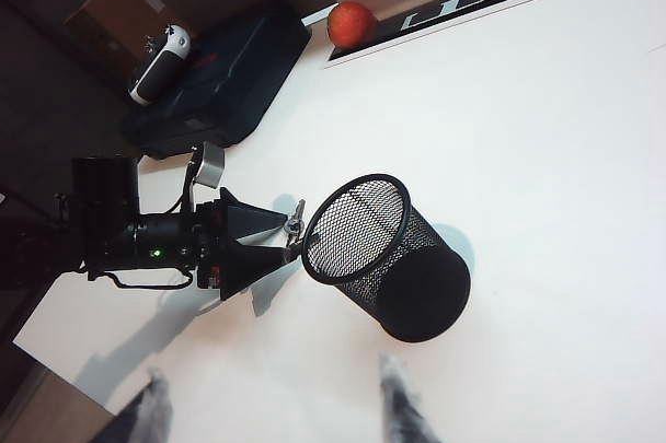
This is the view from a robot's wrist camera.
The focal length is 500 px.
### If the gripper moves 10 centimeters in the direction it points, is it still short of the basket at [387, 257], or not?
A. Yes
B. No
A

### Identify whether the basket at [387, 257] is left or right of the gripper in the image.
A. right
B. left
A

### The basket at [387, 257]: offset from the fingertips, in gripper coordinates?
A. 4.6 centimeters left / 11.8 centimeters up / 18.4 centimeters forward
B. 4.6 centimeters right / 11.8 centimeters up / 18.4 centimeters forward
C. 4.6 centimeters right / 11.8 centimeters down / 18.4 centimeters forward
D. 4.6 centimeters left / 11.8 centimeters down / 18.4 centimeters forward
C

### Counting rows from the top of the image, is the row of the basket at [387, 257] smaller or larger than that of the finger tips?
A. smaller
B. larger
A

